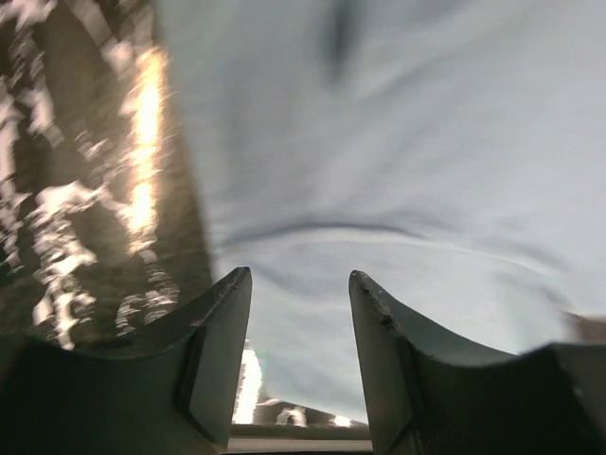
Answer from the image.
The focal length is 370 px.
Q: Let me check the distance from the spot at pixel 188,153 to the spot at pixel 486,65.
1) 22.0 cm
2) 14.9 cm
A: 2)
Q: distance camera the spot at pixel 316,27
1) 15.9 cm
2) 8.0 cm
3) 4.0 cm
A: 1)
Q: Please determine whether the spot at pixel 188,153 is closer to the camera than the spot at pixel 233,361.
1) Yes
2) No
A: 2)
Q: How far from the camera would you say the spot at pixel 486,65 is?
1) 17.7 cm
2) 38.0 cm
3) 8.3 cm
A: 1)
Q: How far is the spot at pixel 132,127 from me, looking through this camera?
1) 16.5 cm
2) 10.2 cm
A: 1)
